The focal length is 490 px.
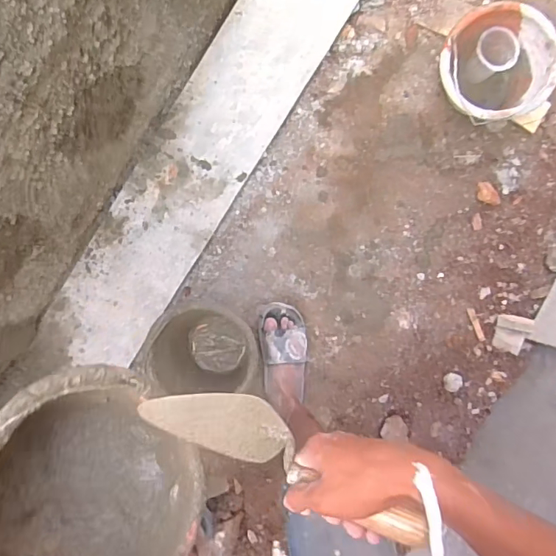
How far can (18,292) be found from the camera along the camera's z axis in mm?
985

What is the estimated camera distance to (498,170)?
4.231ft

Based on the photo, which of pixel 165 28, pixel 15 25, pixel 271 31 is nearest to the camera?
pixel 15 25

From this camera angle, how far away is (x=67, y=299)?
124.9 centimetres

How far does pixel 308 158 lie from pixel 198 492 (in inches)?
34.90

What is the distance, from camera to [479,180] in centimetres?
128.9

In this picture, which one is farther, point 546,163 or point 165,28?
point 546,163

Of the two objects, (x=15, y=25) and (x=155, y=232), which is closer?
(x=15, y=25)

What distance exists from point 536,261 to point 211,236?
843 mm

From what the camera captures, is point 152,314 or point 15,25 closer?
point 15,25

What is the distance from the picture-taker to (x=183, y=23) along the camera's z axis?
105.6 cm

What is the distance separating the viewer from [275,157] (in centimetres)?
126.2

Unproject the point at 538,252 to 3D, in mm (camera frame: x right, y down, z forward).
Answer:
(681, -67, 1279)

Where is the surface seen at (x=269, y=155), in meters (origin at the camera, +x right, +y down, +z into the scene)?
(-0.021, -0.314, 1.263)

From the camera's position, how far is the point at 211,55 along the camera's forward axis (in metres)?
1.219

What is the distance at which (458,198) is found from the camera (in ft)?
4.227

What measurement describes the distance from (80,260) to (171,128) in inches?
15.78

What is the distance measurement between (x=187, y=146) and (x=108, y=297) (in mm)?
429

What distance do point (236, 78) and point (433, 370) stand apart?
905mm

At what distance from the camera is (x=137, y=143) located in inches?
47.98

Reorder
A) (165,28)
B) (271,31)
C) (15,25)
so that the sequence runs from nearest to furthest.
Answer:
(15,25), (165,28), (271,31)

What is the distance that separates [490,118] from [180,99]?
74.7 centimetres

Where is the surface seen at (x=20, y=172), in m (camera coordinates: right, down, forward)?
(-0.377, -0.155, 0.726)
